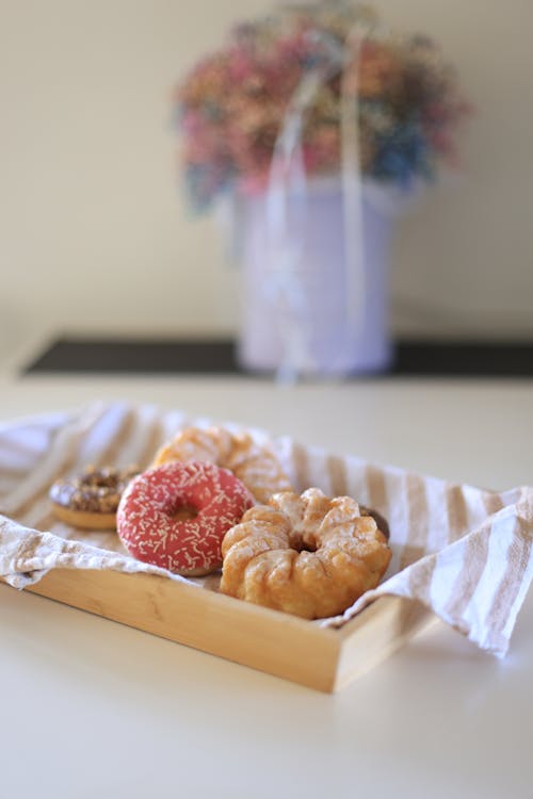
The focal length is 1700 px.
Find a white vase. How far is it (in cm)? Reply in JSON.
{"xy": [316, 286], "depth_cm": 162.0}
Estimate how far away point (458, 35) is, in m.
1.737
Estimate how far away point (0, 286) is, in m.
1.929
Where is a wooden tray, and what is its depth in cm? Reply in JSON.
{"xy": [243, 623], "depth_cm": 91.7}
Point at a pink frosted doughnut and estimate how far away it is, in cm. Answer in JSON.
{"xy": [167, 521], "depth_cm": 103.7}
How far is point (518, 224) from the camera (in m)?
1.795
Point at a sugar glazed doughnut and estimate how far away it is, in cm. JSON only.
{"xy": [304, 554], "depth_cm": 95.6}
